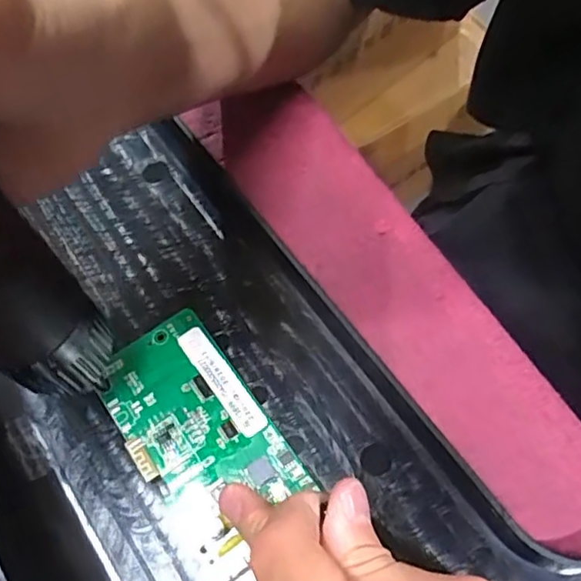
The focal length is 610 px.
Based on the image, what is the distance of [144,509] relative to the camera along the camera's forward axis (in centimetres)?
22.0

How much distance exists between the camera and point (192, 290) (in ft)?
0.849

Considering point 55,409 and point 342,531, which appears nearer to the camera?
point 342,531

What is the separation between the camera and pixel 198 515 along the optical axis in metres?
0.215

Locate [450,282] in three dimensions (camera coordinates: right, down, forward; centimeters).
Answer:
(6.7, -0.4, 25.6)

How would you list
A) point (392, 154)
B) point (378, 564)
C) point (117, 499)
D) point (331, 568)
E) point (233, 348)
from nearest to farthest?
point (331, 568) → point (378, 564) → point (117, 499) → point (233, 348) → point (392, 154)

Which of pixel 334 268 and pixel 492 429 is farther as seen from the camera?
pixel 334 268

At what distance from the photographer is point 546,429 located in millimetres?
230

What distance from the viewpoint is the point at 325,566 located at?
0.146 metres

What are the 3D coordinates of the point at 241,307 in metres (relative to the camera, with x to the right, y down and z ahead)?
(-0.020, 0.007, 0.253)

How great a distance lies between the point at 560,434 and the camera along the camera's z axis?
0.751 ft

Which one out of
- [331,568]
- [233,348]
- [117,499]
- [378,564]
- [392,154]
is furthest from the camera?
[392,154]

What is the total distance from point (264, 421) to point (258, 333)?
0.037m

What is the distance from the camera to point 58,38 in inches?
4.67

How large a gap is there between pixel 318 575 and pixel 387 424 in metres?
0.093

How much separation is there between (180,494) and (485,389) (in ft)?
0.403

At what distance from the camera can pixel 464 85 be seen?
96.5 centimetres

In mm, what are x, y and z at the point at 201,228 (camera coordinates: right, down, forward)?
(-40, -27, 273)

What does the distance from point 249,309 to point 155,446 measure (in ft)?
0.216

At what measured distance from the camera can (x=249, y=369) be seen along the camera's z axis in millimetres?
241

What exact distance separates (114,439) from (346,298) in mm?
108

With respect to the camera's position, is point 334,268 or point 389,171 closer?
point 334,268

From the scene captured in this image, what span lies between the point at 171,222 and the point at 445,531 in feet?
0.555
